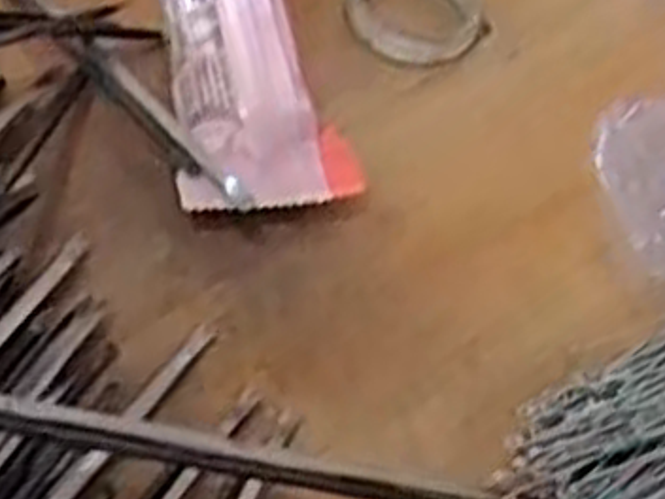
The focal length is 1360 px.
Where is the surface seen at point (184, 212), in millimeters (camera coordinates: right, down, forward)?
(-43, -11, 392)

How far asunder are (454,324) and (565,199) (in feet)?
0.201

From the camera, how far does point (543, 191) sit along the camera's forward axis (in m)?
0.427

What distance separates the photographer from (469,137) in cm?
43.8

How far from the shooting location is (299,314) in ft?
1.252

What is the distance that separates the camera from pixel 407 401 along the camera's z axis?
367 millimetres

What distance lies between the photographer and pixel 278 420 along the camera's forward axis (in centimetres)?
35.4

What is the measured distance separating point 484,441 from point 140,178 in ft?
0.410

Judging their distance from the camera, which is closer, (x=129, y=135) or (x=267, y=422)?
(x=267, y=422)

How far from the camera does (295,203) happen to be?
15.48 inches

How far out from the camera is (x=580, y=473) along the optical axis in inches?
13.81

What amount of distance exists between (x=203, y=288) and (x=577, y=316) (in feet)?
0.361

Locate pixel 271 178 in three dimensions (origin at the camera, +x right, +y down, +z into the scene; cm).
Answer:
(-1.8, -2.0, 39.3)

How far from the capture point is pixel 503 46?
47.3 centimetres

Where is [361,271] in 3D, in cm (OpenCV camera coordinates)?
(0.9, 0.6, 39.8)

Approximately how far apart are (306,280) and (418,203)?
49 millimetres

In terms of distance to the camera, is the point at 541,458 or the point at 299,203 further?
the point at 299,203

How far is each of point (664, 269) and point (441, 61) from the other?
0.398ft

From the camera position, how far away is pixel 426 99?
1.463 ft

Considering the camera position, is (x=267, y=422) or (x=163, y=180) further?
(x=163, y=180)
